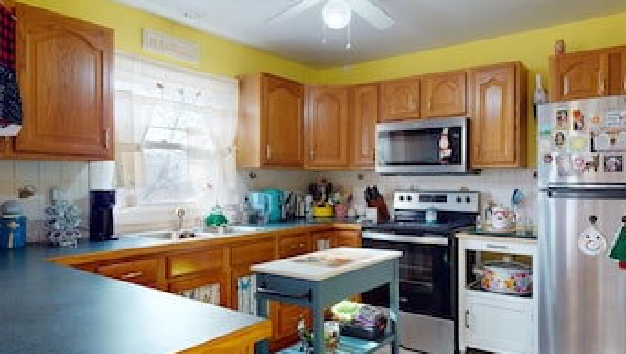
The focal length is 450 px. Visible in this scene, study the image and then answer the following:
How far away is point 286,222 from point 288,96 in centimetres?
111

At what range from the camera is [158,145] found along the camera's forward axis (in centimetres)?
334

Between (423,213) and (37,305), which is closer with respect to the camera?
(37,305)

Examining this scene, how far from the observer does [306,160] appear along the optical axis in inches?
164

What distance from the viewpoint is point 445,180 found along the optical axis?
12.5 feet

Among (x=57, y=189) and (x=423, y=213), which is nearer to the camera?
(x=57, y=189)

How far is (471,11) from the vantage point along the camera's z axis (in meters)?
3.06

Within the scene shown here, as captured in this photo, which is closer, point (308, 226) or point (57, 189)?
point (57, 189)

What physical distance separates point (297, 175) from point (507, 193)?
197 centimetres

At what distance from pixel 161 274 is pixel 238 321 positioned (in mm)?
1656

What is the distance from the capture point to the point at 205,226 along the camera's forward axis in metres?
3.50

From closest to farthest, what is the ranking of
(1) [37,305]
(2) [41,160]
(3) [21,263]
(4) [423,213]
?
(1) [37,305] < (3) [21,263] < (2) [41,160] < (4) [423,213]

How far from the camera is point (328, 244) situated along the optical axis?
376cm

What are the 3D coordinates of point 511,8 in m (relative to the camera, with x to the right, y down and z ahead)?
(1.34, -1.13, 2.98)

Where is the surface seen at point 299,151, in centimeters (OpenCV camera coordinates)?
(-11, -23, 412)

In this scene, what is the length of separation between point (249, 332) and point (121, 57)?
8.30ft

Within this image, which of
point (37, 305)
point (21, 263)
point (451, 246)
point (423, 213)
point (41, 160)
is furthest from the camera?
point (423, 213)

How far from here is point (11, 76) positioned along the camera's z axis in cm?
216

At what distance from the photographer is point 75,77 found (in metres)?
2.55

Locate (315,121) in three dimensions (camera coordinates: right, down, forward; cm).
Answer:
(4, -50, 413)

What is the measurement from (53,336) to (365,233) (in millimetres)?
2646

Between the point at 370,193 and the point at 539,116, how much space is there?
1.78 m

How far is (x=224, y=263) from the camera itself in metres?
2.98
